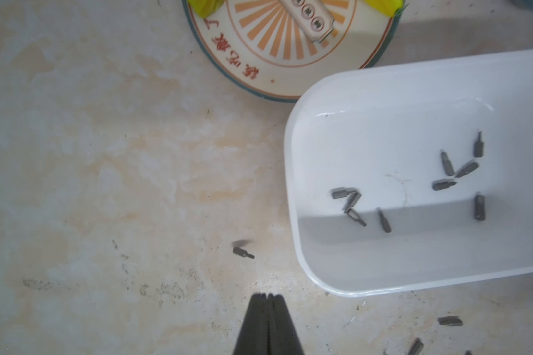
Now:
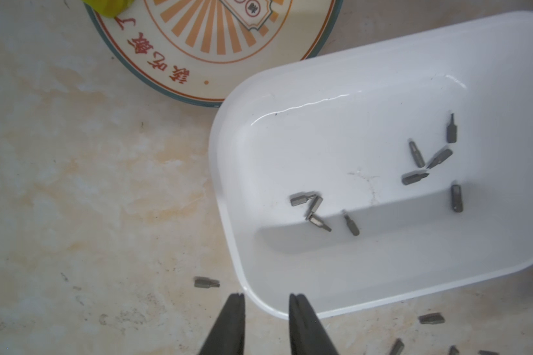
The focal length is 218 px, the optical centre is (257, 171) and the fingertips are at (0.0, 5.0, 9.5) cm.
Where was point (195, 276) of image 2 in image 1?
[236, 256]
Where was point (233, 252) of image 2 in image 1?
[294, 231]
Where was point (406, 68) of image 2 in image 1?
[444, 87]
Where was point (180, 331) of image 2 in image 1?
[215, 309]
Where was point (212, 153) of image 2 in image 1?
[287, 142]
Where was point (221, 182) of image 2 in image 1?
[292, 168]
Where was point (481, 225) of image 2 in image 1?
[500, 233]
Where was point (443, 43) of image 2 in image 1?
[478, 69]
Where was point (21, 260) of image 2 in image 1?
[78, 224]
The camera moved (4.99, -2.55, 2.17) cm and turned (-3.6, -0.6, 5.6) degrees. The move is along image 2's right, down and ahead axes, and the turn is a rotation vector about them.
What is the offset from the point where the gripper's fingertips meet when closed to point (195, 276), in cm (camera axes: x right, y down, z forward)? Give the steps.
Match in image 1: (236, 256)
Lens distortion: small
Corrected for the turn = (236, 256) rotated by (3.6, 0.6, -5.6) degrees = (246, 242)
Parallax in x = 246 − 195 = 51 px
Pixels from centre = 246 − 257 = -11 px
Depth = (focal length × move right − pixels from centre × move ahead) / parallax = (218 × 4.99 − (-11) × 2.17) / 51 = (1087.82 − (-23.87)) / 51 = 1111.69 / 51 = 21.8 cm
Right of the camera ≈ -6.2 cm
Down from the camera ≈ 9.8 cm
From the fingertips = (right, down, depth) − fingertips = (-6.2, 9.8, 21.8) − (0.0, 5.0, 9.5) = (-6.2, 4.8, 12.3) cm
Between the fingers? no
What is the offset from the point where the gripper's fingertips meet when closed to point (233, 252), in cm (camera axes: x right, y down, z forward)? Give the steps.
Match in image 1: (294, 231)
Lens distortion: small
Corrected for the turn = (294, 231) rotated by (3.6, 0.6, -5.6) degrees = (301, 213)
Parallax in x = 301 − 233 = 68 px
Pixels from centre = 301 − 257 = 44 px
Depth = (focal length × move right − pixels from centre × move ahead) / parallax = (218 × 4.99 − 44 × 2.17) / 68 = (1087.82 − 95.48) / 68 = 992.34 / 68 = 14.6 cm
Right of the camera ≈ -1.6 cm
Down from the camera ≈ 5.1 cm
From the fingertips = (right, down, depth) − fingertips = (-1.6, 5.1, 14.6) − (0.0, 5.0, 9.5) = (-1.6, 0.1, 5.1) cm
Between the fingers? no
